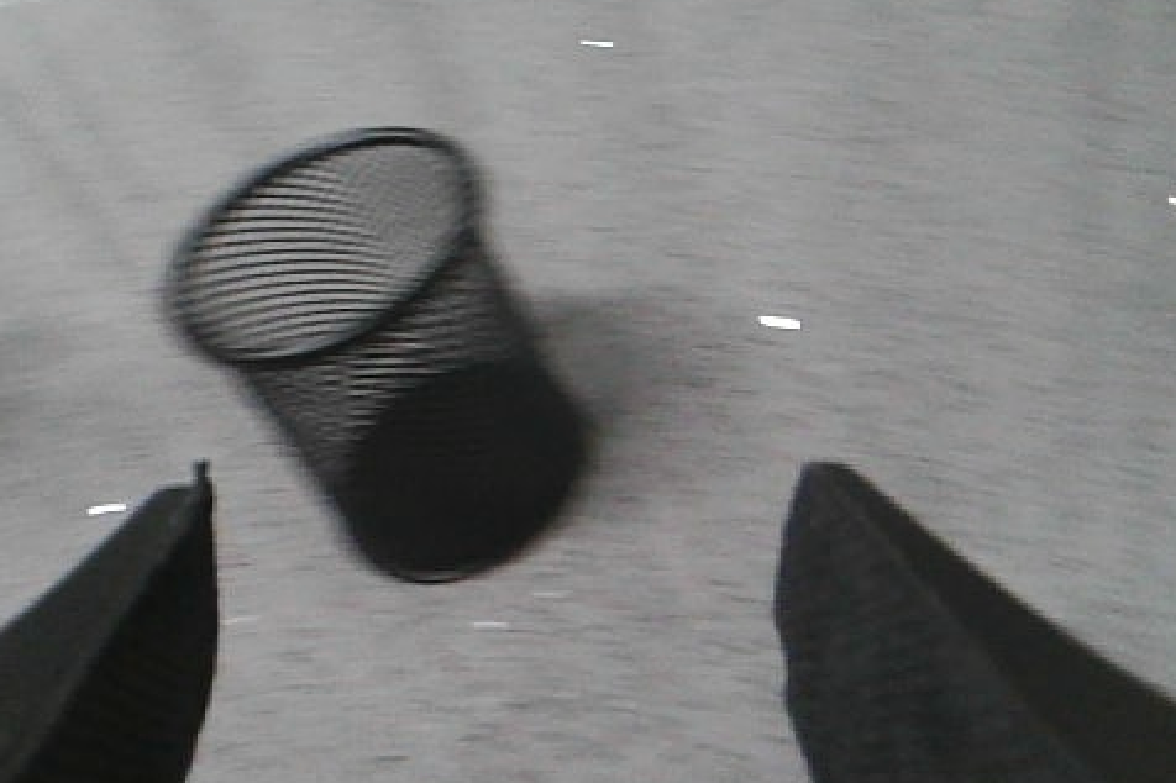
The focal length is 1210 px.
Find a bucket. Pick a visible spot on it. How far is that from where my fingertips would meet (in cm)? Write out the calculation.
Where the fingertips would meet: pixel (510, 562), depth ≈ 11.7 cm
Bucket: pixel (376, 347), depth ≈ 28.2 cm
Forward = object depth − fingertip depth = 28.2 − 11.7 = 16.5 cm
Right of the fingertips ≈ -3.0 cm
Down from the fingertips ≈ -0.5 cm
Distance = √(forward² + right² + down²) = √(16.5² + (-3.0)² + (-0.5)²) = 16.8 cm
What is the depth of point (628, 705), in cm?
28.9
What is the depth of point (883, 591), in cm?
8.8
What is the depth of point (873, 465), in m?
0.32
